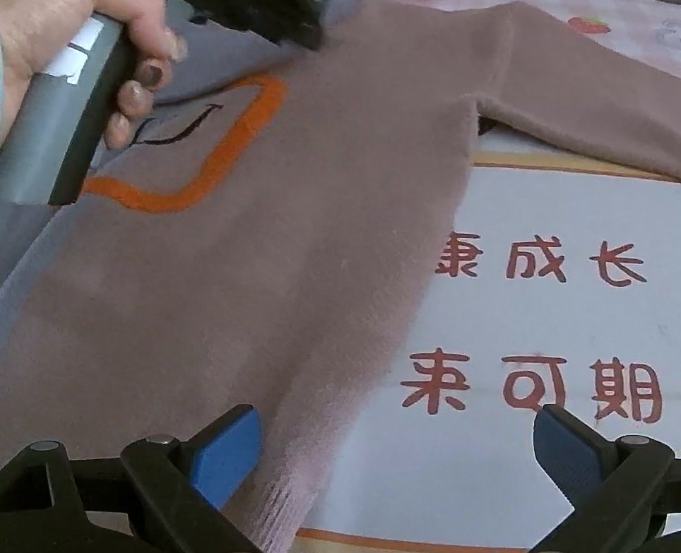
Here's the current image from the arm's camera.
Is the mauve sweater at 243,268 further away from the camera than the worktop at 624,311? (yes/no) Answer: yes
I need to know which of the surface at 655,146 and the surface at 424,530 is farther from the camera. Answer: the surface at 655,146
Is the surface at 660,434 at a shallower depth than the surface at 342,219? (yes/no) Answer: yes
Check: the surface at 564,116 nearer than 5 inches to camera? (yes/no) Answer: no
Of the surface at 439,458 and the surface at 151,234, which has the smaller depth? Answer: the surface at 439,458
